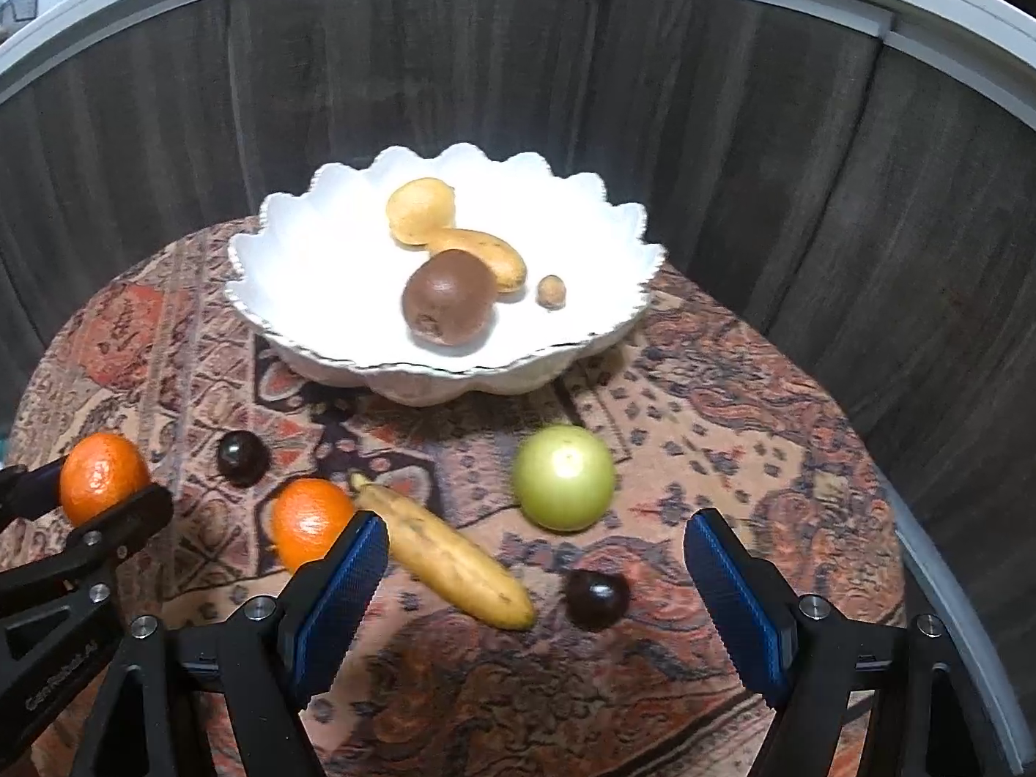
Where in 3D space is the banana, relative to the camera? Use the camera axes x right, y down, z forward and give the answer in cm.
(-3.4, 6.7, 16.4)

